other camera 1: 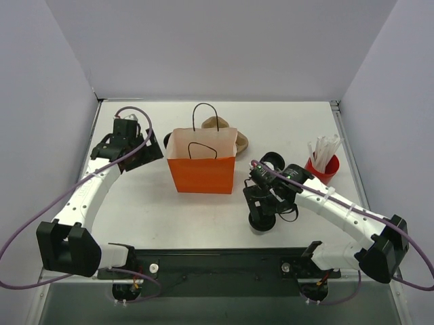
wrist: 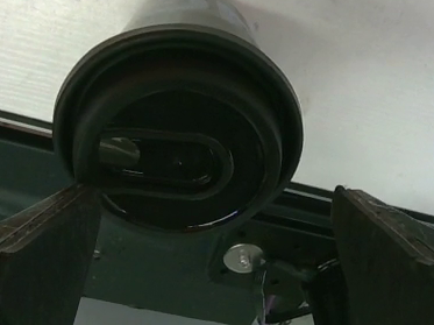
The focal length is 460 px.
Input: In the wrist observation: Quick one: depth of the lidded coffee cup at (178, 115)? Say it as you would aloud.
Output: Five inches
